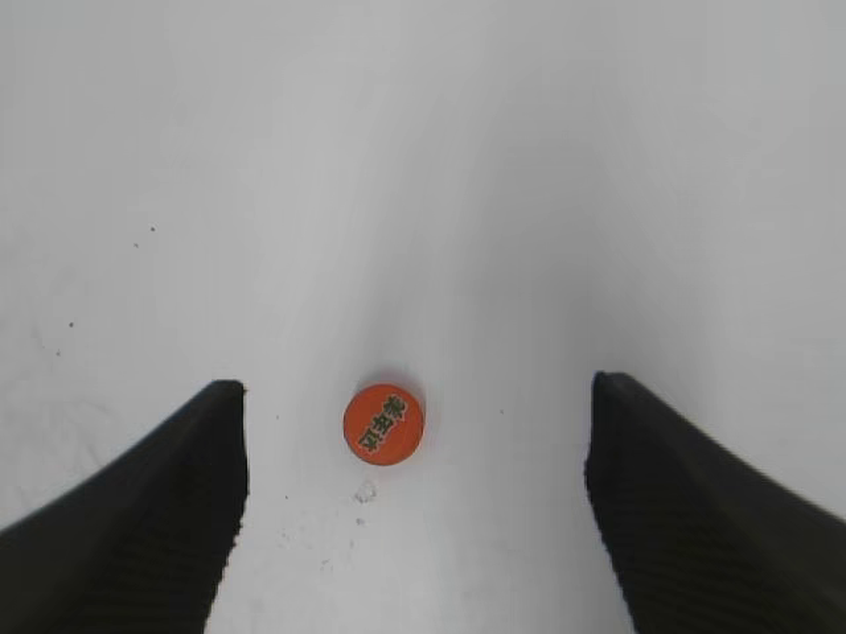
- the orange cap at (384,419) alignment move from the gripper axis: left: 0.4 inches, down: 2.4 inches
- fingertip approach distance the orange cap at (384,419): 3.5 inches
